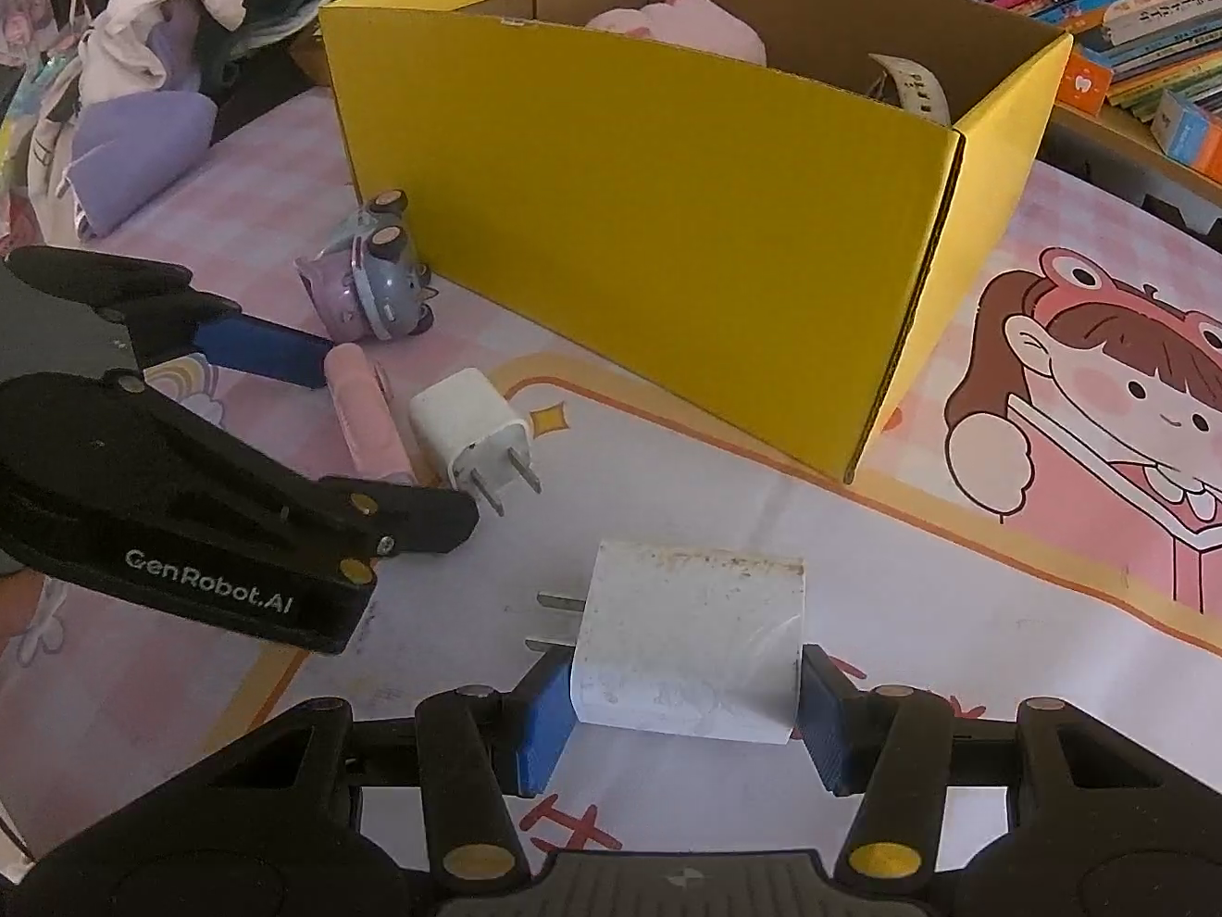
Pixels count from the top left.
> Swiping on a touchscreen showing this image from the white charger plug straight over to the white rectangular charger block at (691, 638), would the swipe go right or left?
right
> Suppose the camera faces due south. Is the white charger plug on the west or east side of the white rectangular charger block at (691, 638)?
east
